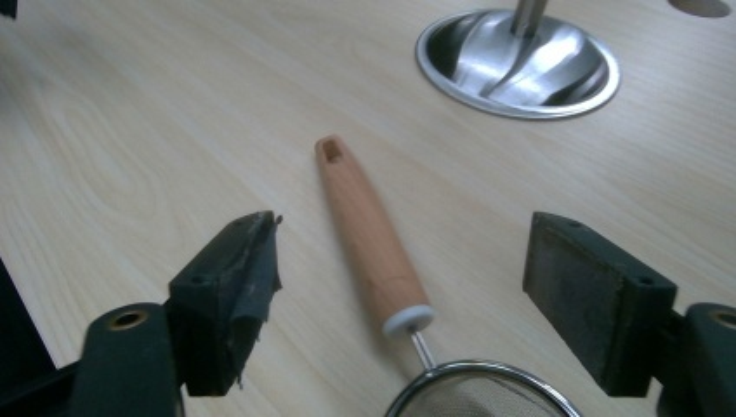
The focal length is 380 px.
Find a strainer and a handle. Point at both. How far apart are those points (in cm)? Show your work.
Strainer: pixel (464, 388), depth ≈ 14.0 cm
Handle: pixel (396, 299), depth ≈ 14.3 cm
Gap in the image plane ≈ 4.1 cm
Depth gap = 14.3 - 14.0 = 0.3 cm
Total distance = √(gap in the image plane² + depth gap²) = √(4.1² + 0.3²) = 4.1 cm
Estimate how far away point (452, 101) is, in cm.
25.1
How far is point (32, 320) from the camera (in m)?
0.165
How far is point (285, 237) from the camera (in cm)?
18.9
